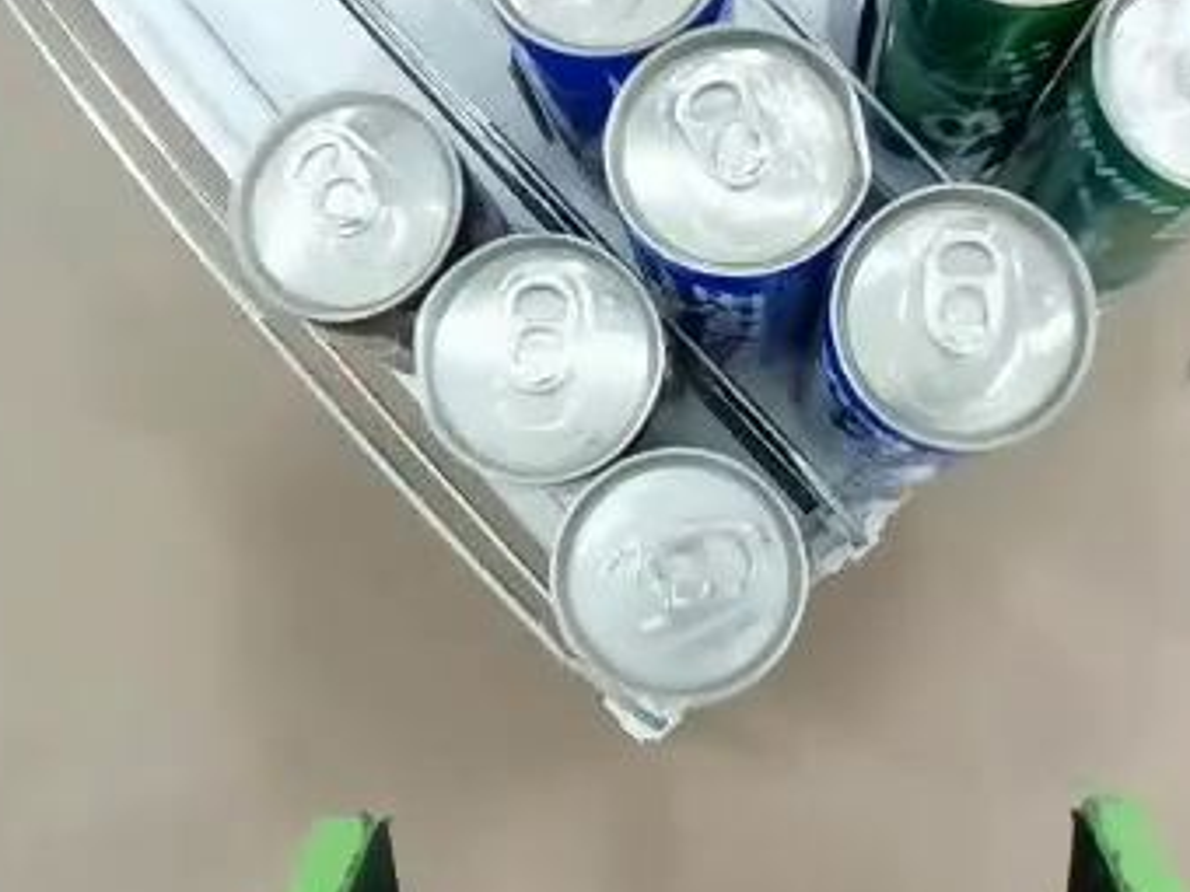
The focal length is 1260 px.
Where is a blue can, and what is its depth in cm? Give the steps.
Pixel: (736, 152)
Edges: (608, 143), (844, 231)
Apparent span = sqrt((844 - 608)^2 + (231 - 143)^2) = 252 px
True span: about 4.9 cm
Depth = focal length * true span / apparent span = 1260 * 4.9 / 252 = 24.5 cm
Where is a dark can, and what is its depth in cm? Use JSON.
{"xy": [1188, 113], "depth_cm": 24.0}
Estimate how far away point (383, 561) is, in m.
0.377
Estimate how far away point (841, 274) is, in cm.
23.5
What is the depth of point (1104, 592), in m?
0.376
